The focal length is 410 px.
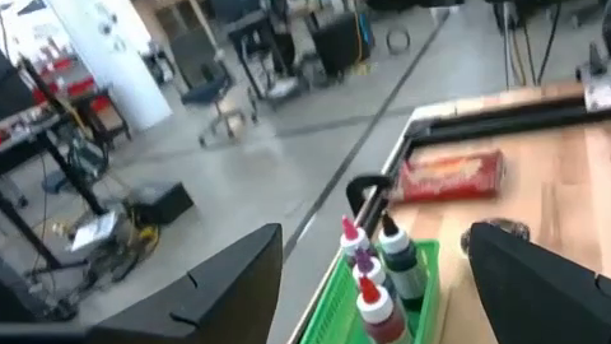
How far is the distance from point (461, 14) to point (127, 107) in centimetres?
447.3

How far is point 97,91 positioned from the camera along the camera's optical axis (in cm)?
553.8

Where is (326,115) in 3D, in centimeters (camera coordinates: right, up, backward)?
(19.9, 51.7, -376.4)

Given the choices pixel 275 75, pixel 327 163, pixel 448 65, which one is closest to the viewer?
pixel 327 163

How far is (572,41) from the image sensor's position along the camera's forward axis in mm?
2892

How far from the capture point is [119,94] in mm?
5619

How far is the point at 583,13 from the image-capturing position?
315.5 cm

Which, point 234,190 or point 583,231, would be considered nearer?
point 583,231

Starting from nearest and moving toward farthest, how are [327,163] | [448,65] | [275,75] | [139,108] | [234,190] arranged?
[327,163] < [234,190] < [448,65] < [275,75] < [139,108]

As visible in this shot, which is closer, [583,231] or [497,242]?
[497,242]

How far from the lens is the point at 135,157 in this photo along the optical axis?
5275mm

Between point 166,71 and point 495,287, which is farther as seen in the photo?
point 166,71

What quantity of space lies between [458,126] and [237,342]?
0.700 m

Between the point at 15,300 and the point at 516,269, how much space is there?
2698 mm

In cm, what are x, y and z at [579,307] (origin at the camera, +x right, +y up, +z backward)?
(4.4, -2.2, -6.2)

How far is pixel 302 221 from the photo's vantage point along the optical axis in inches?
94.11

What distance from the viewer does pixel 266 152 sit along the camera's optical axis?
3631 mm

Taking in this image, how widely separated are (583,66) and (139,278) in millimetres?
2601

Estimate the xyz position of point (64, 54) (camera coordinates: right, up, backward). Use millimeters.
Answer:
(-2906, 1429, -5206)

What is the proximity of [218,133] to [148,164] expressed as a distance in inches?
33.99

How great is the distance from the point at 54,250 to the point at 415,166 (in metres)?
3.474

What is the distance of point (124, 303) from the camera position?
8.055 feet

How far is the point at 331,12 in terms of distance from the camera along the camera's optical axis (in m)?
5.046
